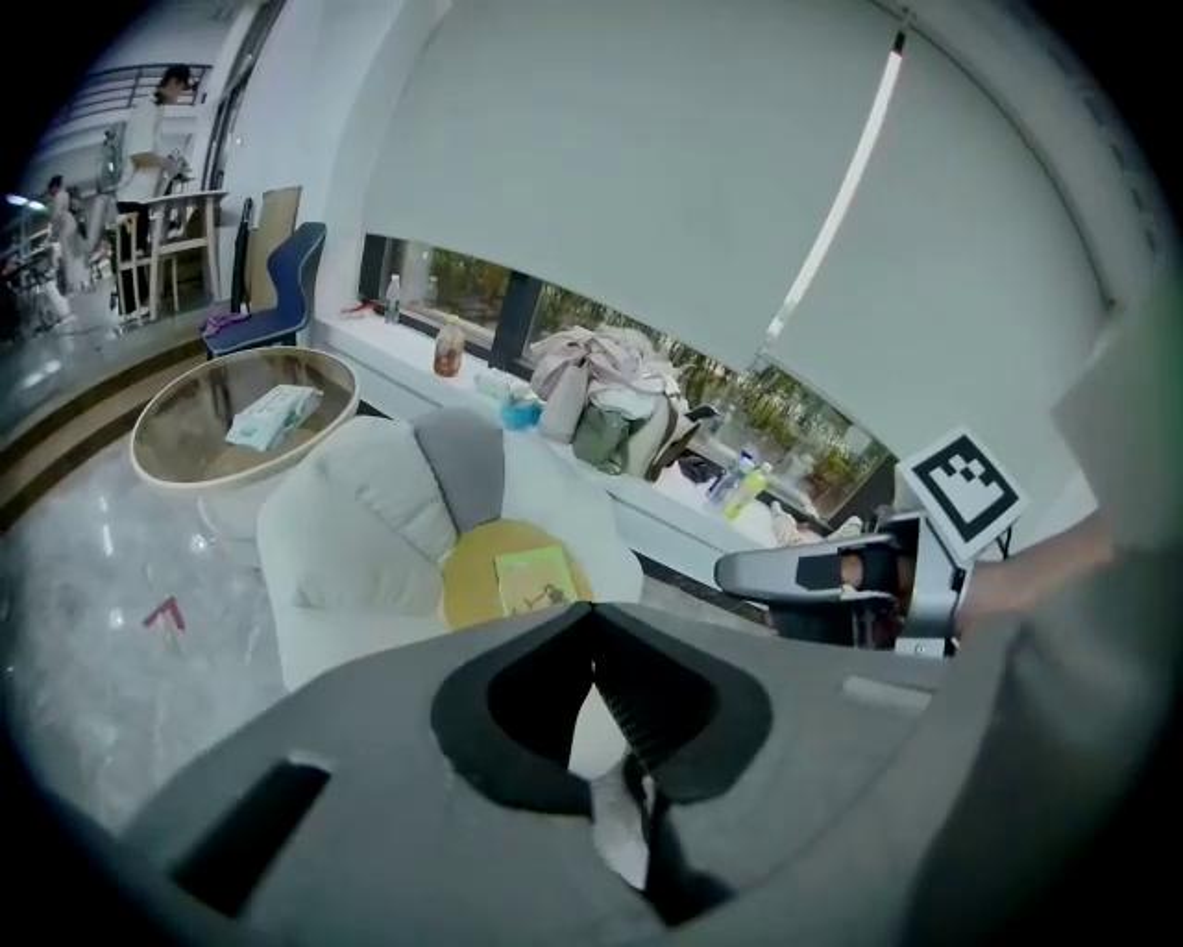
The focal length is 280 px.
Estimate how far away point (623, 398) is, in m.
0.726
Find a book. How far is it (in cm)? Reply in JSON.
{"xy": [536, 579], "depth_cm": 59.1}
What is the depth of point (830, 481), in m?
1.044
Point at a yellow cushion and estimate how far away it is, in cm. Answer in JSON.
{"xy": [470, 574], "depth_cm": 60.3}
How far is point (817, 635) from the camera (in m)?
0.123
